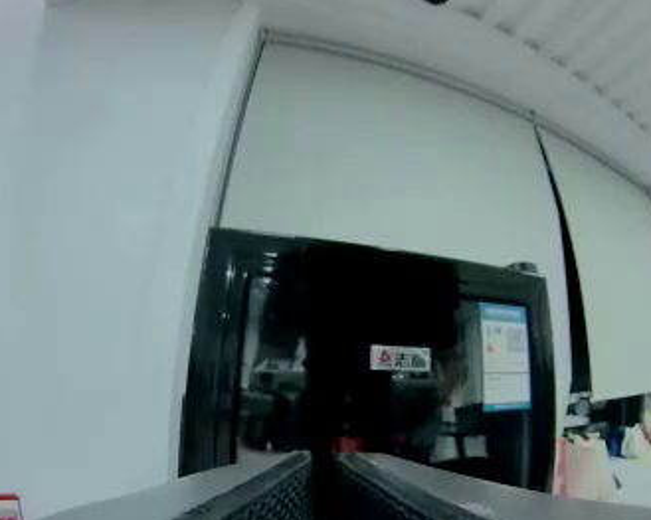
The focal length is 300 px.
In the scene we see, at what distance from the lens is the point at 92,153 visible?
2.788 feet

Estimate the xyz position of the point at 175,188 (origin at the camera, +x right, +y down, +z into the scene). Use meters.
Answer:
(-0.453, -0.228, 0.855)

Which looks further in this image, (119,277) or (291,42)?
(291,42)

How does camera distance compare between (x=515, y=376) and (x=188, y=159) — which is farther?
(x=188, y=159)

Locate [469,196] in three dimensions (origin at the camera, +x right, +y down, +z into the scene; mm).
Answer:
(693, -319, 1380)

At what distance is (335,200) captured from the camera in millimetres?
1174

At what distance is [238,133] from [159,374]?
0.972 meters

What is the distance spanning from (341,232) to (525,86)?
175.8 centimetres

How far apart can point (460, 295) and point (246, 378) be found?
22.6cm

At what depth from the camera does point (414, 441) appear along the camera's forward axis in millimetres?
232

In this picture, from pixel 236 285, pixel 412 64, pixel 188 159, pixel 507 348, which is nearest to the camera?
pixel 236 285

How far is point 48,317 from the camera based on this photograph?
64.2 cm

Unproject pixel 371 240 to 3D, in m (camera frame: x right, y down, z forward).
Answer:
(0.174, -0.078, 1.147)

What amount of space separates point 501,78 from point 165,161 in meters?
2.010

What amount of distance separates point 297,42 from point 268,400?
1.853m

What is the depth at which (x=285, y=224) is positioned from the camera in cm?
108.5

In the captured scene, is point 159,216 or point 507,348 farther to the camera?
point 159,216

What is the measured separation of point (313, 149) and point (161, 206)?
67.3 centimetres

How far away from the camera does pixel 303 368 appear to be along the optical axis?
0.236 m

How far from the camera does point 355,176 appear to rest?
4.074ft

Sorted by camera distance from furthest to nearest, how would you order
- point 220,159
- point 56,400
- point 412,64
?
point 412,64
point 220,159
point 56,400

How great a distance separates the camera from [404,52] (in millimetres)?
1613

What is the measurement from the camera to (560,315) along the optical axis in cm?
129.5
